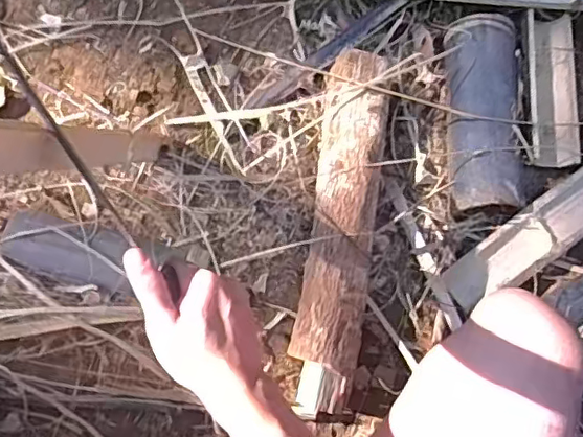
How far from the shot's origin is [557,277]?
77.2 cm

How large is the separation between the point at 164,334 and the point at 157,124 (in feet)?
1.292

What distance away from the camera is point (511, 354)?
0.504 meters

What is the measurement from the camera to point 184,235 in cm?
76.1

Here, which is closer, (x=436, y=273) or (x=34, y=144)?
(x=34, y=144)

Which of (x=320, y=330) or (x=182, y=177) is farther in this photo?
(x=182, y=177)

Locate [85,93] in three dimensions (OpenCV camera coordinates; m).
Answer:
(-0.265, -0.161, 0.785)

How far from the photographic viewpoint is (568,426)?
1.584 ft

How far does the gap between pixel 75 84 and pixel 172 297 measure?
17.25 inches

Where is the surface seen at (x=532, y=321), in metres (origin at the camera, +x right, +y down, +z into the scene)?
(0.201, 0.086, 0.510)

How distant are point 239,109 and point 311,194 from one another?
14.1 centimetres

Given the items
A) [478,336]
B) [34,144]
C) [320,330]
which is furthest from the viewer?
[320,330]

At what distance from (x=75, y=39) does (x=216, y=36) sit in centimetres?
18.3

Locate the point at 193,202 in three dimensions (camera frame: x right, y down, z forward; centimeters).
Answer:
(-12.2, -2.0, 75.9)

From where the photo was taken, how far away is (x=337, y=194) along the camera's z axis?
712mm

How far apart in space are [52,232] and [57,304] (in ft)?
0.285

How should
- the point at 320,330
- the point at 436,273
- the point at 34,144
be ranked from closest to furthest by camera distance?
1. the point at 34,144
2. the point at 320,330
3. the point at 436,273

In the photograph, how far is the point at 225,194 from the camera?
2.521ft

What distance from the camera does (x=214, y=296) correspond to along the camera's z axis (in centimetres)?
46.8

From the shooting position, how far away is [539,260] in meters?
0.745

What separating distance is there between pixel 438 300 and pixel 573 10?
415 millimetres

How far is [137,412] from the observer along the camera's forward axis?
2.375ft

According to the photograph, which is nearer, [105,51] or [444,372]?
[444,372]
